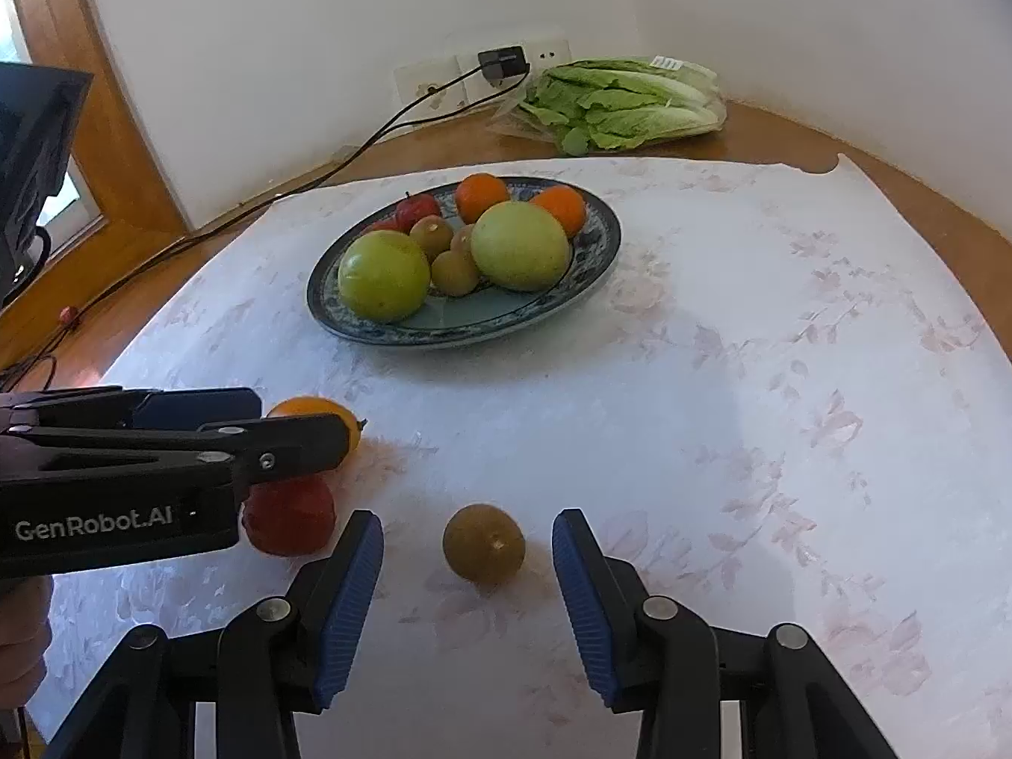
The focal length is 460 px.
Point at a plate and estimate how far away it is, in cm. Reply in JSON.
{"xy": [591, 246], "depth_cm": 23.0}
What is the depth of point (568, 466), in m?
0.157
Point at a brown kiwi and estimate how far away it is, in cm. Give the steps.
Location: (454, 273)
Endpoints: (443, 252), (464, 295)
Size in the image = sqrt((464 - 443)^2 + (295 - 252)^2) = 48 px
Real size ≈ 2.4 cm
Depth = focal length * real size / size in the image = 460 * 2.4 / 48 = 23.0 cm
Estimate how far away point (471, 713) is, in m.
0.108
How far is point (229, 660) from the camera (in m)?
0.060
